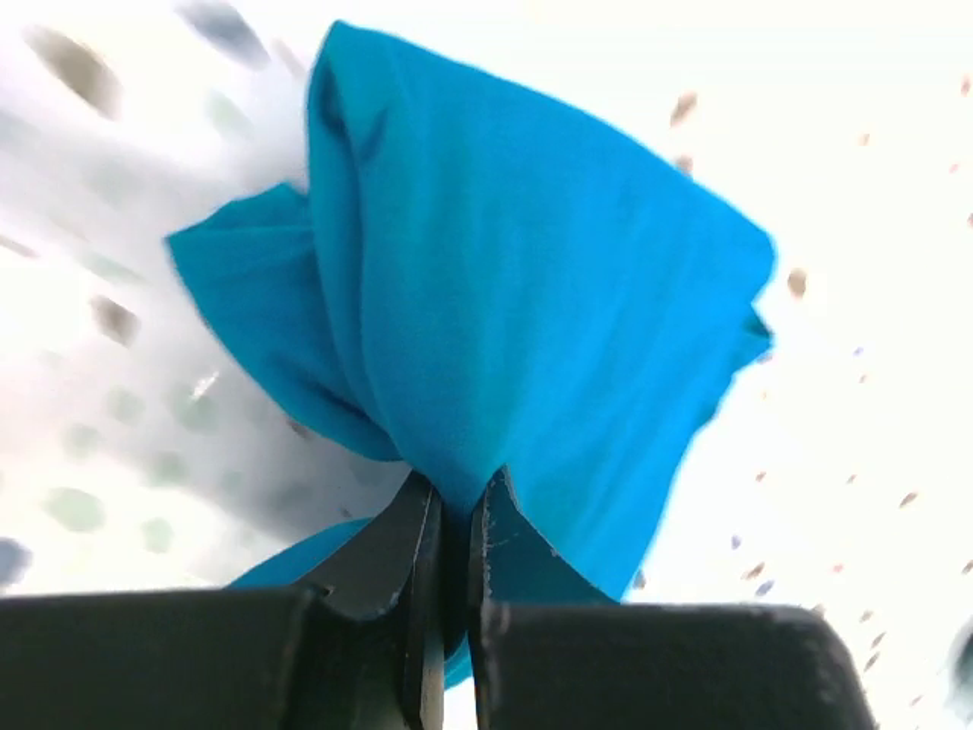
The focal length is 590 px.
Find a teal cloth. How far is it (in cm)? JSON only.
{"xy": [411, 338], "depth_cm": 13.9}
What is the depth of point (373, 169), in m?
0.15
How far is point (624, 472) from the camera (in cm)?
25.0
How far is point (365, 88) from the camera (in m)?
0.15
